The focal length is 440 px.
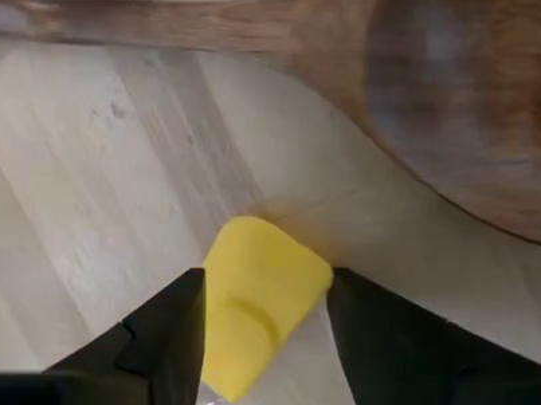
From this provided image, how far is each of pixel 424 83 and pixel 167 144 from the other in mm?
62

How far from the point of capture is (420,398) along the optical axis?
0.068 meters

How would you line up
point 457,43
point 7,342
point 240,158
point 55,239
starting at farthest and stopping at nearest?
point 7,342 > point 55,239 > point 240,158 > point 457,43

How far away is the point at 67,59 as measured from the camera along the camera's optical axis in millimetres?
112

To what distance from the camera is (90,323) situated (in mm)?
146

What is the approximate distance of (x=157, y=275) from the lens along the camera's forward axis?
0.411 feet

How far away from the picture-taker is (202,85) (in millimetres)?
99

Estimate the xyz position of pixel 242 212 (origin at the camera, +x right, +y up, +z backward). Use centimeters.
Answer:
(-0.7, -0.2, -10.6)

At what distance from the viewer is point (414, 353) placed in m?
0.069

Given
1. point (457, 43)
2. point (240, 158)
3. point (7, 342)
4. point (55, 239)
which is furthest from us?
point (7, 342)

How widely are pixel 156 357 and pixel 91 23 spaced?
8.5 cm

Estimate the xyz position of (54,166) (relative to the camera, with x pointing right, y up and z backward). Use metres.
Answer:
(-0.067, 0.011, -0.128)

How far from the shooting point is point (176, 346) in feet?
0.225

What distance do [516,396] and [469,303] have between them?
0.044 metres

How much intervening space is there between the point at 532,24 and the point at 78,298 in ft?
0.467

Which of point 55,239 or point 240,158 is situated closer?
point 240,158

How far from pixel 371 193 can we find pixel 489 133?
26mm

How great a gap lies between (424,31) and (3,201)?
0.141 meters

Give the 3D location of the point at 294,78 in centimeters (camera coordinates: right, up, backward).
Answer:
(0.4, 2.4, -8.7)

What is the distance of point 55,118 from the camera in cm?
12.1

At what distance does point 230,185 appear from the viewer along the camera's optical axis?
0.346ft

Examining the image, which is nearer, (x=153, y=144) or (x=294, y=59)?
(x=294, y=59)

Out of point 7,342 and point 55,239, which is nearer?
point 55,239
